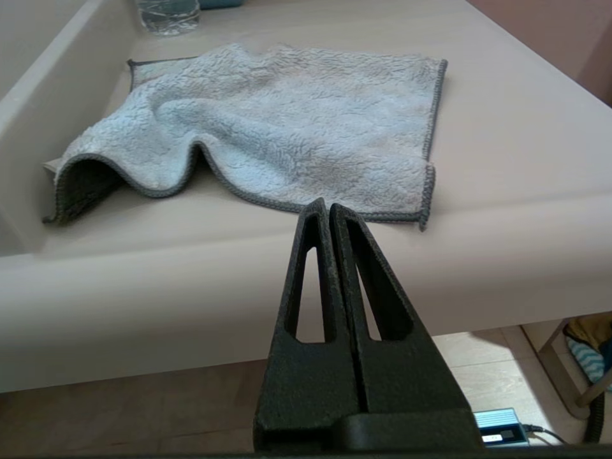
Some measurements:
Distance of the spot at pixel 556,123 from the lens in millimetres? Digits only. 280
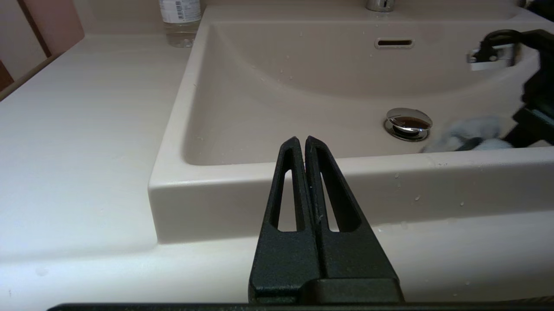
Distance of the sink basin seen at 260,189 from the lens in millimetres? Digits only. 173
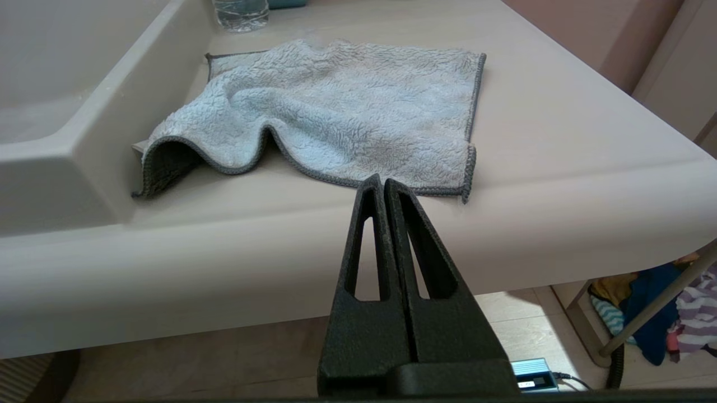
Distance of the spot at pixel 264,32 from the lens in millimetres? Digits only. 427
